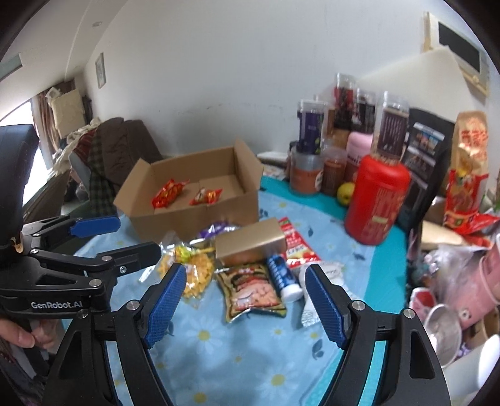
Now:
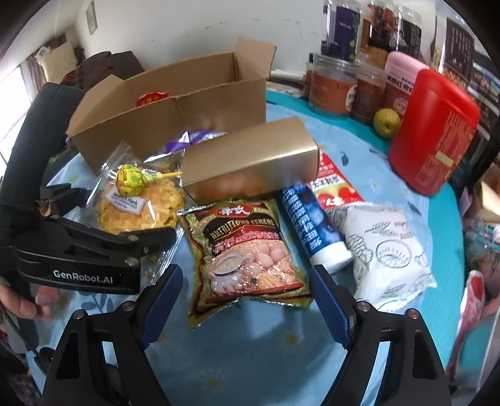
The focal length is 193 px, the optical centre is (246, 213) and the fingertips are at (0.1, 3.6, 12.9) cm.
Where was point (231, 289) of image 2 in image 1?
[246, 304]
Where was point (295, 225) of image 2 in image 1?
[273, 276]
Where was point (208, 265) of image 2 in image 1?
[234, 296]
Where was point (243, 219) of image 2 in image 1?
[250, 274]
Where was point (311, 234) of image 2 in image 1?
[279, 280]
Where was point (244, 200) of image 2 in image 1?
[249, 264]
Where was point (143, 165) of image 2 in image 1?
[189, 246]
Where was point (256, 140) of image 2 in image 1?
[253, 233]
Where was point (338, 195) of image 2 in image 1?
[303, 257]
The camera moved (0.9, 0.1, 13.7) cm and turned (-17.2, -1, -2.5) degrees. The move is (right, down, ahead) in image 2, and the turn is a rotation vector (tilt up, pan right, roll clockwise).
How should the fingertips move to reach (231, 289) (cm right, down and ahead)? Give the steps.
Same point in image 1: (246, 304)
Lens distortion: too large to triangulate
Depth ≈ 9.7 cm
Right of the camera ≈ -0.8 cm
Down from the camera ≈ 4.0 cm
Offset = (right, down, depth) − fingertips = (-0.8, 4.0, 9.7) − (0.1, 3.6, 12.9) = (-0.9, 0.4, -3.2) cm
Is that point where the fingertips would close? maybe
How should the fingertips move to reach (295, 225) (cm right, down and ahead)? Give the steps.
Same point in image 1: (273, 276)
Lens distortion: too large to triangulate
Depth ≈ 13.7 cm
Right of the camera = (x − centre x) × depth ÷ focal length = (295 − 246) × 13.7 ÷ 193 = 3.5 cm
Down from the camera = (y − centre y) × depth ÷ focal length = (225 − 213) × 13.7 ÷ 193 = 0.9 cm
Offset = (right, down, depth) − fingertips = (3.5, 0.9, 13.7) − (0.1, 3.6, 12.9) = (3.4, -2.7, 0.8) cm
Is that point where the fingertips would close? no
